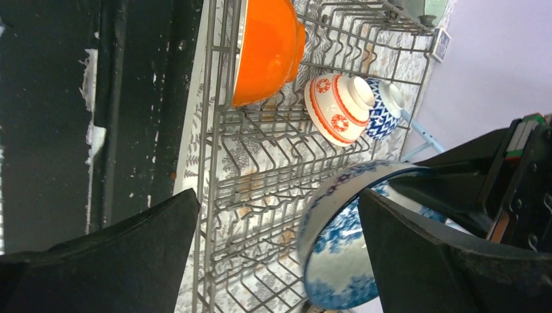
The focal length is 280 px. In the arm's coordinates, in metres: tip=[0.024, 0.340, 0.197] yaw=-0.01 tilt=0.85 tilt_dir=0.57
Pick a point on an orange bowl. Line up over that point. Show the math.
Orange bowl: at (271, 37)
Going straight down, the gripper lands at: (143, 117)
Gap right in the picture: about 0.072 m
Gap up in the picture: about 0.072 m
Picture right, in the arm's axes = (cos(yaw), sin(yaw)) = (cos(-0.01), sin(-0.01)) = (1.000, -0.010)
Picture up, in the arm's axes = (-sin(yaw), cos(yaw)) = (0.010, 1.000)
Move = gap right * picture right + gap up * picture up = 0.072 * (1.000, -0.010) + 0.072 * (0.010, 1.000) = (0.073, 0.071) m
Target = tip + move = (0.024, 0.340) + (0.073, 0.071) = (0.097, 0.411) m
Distance to move = sqrt(0.073^2 + 0.071^2) = 0.102 m
Lined up to begin with (within 0.02 m)? 0.102 >= 0.02, so no
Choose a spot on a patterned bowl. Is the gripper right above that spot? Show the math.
Patterned bowl: at (388, 94)
Going straight down, the gripper lands at: (143, 117)
Gap right in the picture: about 0.355 m
Gap up in the picture: about -0.023 m (measured in the arm's xy plane; from this camera angle, the point appears above the landing spot)
Picture right, in the arm's axes = (cos(yaw), sin(yaw)) = (cos(-0.01), sin(-0.01)) = (1.000, -0.010)
Picture up, in the arm's axes = (-sin(yaw), cos(yaw)) = (0.010, 1.000)
Move = gap right * picture right + gap up * picture up = 0.355 * (1.000, -0.010) + (-0.023) * (0.010, 1.000) = (0.355, -0.027) m
Target = tip + move = (0.024, 0.340) + (0.355, -0.027) = (0.379, 0.313) m
Distance to move = sqrt(0.355^2 + (-0.027)^2) = 0.356 m
Lined up (within 0.02 m)? 0.356 >= 0.02, so no
